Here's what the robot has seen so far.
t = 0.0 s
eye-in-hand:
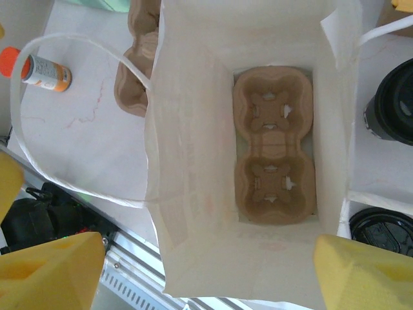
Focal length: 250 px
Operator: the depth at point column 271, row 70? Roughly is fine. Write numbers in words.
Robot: three hundred forty-five millimetres
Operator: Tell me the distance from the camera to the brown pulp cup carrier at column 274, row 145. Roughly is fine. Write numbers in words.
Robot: three hundred forty-three millimetres
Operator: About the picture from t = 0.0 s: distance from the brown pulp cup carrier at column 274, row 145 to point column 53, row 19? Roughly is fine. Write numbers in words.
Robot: five hundred thirty-nine millimetres
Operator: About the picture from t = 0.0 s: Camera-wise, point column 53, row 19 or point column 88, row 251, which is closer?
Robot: point column 88, row 251
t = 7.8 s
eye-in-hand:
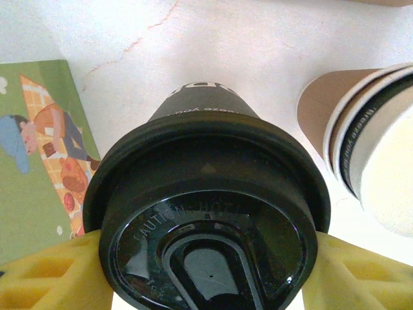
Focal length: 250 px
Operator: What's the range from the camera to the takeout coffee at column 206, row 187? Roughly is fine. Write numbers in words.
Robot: sixty-five millimetres
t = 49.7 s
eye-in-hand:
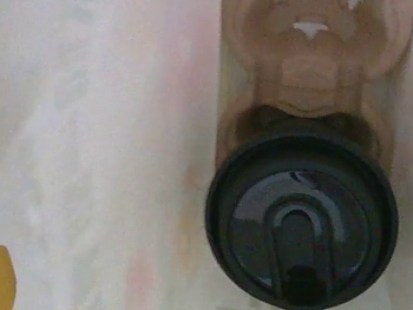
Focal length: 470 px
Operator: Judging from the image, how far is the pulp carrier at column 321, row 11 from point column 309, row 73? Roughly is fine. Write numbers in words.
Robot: fifty-two millimetres
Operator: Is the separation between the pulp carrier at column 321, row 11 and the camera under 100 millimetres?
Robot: no
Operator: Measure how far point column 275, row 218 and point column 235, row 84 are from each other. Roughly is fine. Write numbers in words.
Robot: one hundred twenty-three millimetres
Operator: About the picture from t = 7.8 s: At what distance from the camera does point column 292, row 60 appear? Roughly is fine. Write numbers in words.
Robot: two hundred twenty-two millimetres
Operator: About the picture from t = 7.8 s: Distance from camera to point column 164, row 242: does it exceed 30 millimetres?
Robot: yes
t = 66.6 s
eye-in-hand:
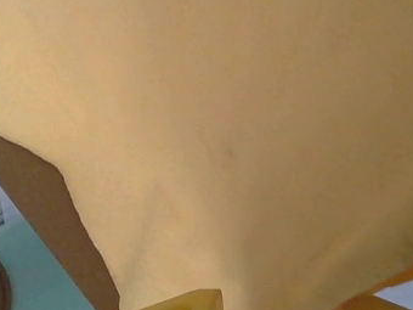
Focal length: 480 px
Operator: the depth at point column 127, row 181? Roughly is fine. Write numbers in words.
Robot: one hundred twenty-eight millimetres
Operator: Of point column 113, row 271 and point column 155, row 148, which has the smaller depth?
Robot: point column 155, row 148
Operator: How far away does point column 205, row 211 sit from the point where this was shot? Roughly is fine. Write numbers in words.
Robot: one hundred three millimetres
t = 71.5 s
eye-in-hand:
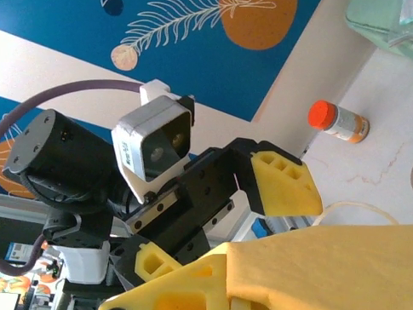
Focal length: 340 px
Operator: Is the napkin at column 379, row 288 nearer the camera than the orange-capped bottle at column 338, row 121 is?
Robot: yes
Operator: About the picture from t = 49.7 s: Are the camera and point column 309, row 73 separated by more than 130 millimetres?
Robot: yes
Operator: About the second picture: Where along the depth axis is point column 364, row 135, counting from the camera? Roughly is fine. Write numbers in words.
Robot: one hundred twenty-five millimetres
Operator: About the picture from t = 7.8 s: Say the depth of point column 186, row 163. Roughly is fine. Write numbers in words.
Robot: sixty-nine millimetres
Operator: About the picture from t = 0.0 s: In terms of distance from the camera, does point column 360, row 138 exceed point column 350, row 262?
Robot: yes
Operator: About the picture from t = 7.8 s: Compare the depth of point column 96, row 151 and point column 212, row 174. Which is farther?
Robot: point column 96, row 151
